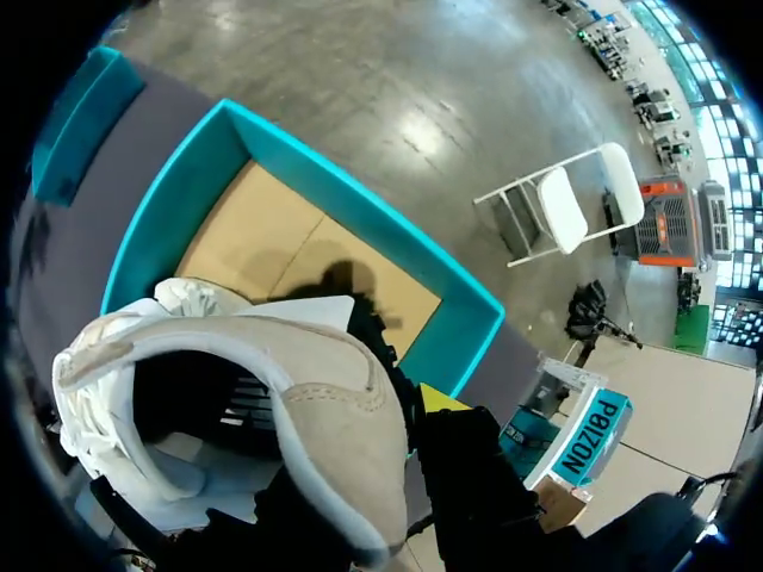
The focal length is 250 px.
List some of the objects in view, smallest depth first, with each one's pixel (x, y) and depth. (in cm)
- small cardboard box: [262, 241], 29.0 cm
- teal bin: [466, 319], 30.1 cm
- black tripod: [587, 321], 160.4 cm

